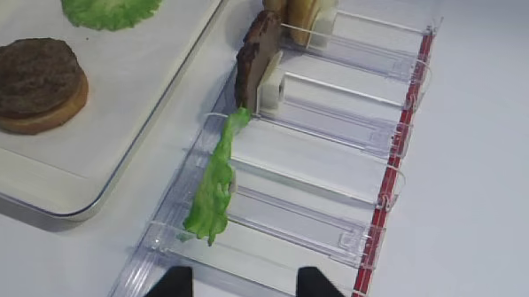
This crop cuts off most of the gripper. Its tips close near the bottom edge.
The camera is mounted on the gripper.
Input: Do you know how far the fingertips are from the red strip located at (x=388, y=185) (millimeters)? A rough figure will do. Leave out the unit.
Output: 300
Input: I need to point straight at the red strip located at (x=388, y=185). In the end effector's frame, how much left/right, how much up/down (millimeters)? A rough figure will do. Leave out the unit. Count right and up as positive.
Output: (129, -65)
